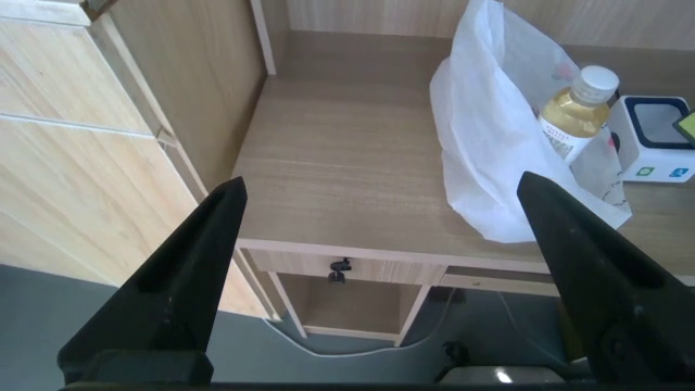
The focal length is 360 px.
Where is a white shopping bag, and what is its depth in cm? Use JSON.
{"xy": [491, 82], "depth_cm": 41.2}
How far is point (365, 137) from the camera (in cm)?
54.2
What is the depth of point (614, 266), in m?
0.087
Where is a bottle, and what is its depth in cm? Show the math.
Pixel: (576, 113)
Endpoints: (563, 90), (600, 127)
Span in pixels = √((600 - 563)² + (127 - 90)²) = 52 px
True span ≈ 5.6 cm
Distance = focal length × true span / span in pixels = 360 × 5.6 / 52 = 38.8 cm
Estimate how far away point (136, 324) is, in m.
0.074
